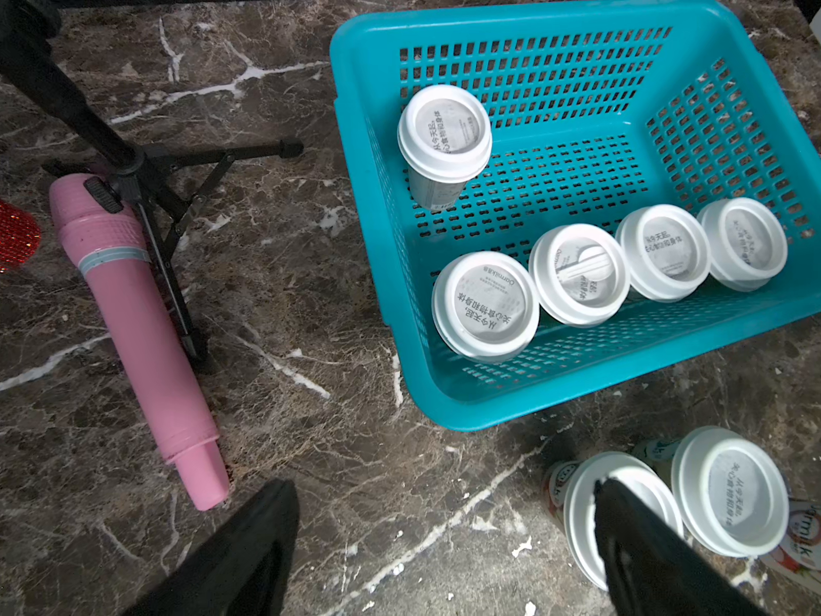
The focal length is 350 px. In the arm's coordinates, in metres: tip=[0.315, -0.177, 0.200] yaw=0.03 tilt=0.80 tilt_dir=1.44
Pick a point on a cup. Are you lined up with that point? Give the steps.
Cup: at (445, 124)
Where the gripper would land if it went straight down: (406, 447)
Error right in the image ≈ 0.016 m
Error up in the image ≈ 0.212 m
Image right, in the arm's axes = (cos(yaw), sin(yaw)) = (cos(0.03), sin(0.03)) = (1.000, 0.030)
Image up, in the arm's axes = (-sin(yaw), cos(yaw)) = (-0.030, 1.000)
Move = error right * image right + error up * image up = 0.016 * (1.000, 0.030) + 0.212 * (-0.030, 1.000) = (0.010, 0.212) m
Goal = tip + move = (0.315, -0.177) + (0.010, 0.212) = (0.325, 0.035) m
Distance to move = sqrt(0.010^2 + 0.212^2) = 0.212 m
Lined up (within 0.02 m)? 0.212 >= 0.02, so no
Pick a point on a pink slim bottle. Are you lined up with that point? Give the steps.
Pink slim bottle: at (102, 240)
Where the gripper would land if it went straight down: (406, 447)
Error right in the image ≈ -0.210 m
Error up in the image ≈ 0.125 m
Image right, in the arm's axes = (cos(yaw), sin(yaw)) = (cos(0.03), sin(0.03)) = (1.000, 0.030)
Image up, in the arm's axes = (-sin(yaw), cos(yaw)) = (-0.030, 1.000)
Move = error right * image right + error up * image up = -0.210 * (1.000, 0.030) + 0.125 * (-0.030, 1.000) = (-0.214, 0.119) m
Goal = tip + move = (0.315, -0.177) + (-0.214, 0.119) = (0.101, -0.058) m
Distance to move = sqrt((-0.214)^2 + 0.119^2) = 0.245 m
Lined up (within 0.02 m)? 0.245 >= 0.02, so no
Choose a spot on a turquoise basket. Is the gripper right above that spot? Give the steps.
Turquoise basket: at (640, 112)
Where the gripper would land if it went straight down: (406, 447)
Error right in the image ≈ 0.238 m
Error up in the image ≈ 0.312 m
Image right, in the arm's axes = (cos(yaw), sin(yaw)) = (cos(0.03), sin(0.03)) = (1.000, 0.030)
Image up, in the arm's axes = (-sin(yaw), cos(yaw)) = (-0.030, 1.000)
Move = error right * image right + error up * image up = 0.238 * (1.000, 0.030) + 0.312 * (-0.030, 1.000) = (0.229, 0.319) m
Goal = tip + move = (0.315, -0.177) + (0.229, 0.319) = (0.544, 0.142) m
Distance to move = sqrt(0.229^2 + 0.319^2) = 0.393 m
Lined up (within 0.02 m)? 0.393 >= 0.02, so no
